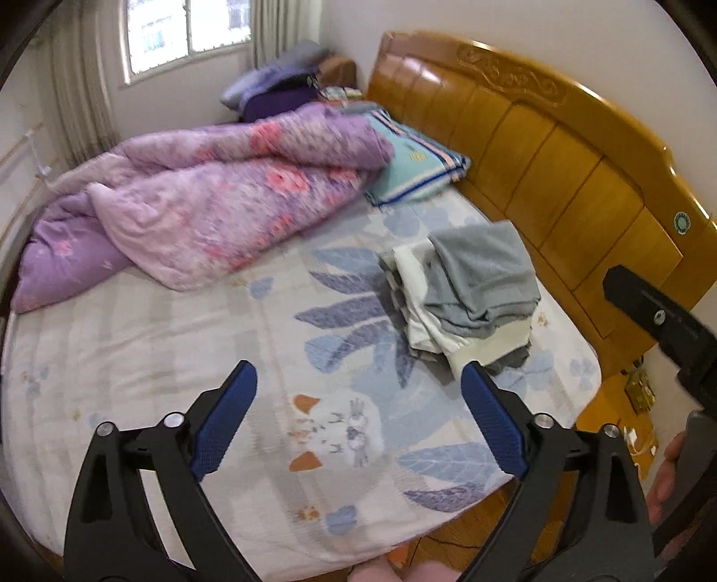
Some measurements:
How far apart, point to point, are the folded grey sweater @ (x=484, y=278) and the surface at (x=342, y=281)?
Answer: Approximately 13.4in.
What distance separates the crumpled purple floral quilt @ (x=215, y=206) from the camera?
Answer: It's roughly 25.9in from the lens.
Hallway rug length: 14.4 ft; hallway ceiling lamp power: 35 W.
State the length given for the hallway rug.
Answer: The hallway rug's length is given as 14.4 ft.
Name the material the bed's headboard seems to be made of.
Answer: Polished wood
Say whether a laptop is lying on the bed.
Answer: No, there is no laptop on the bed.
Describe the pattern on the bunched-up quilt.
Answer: Pink and red flowers
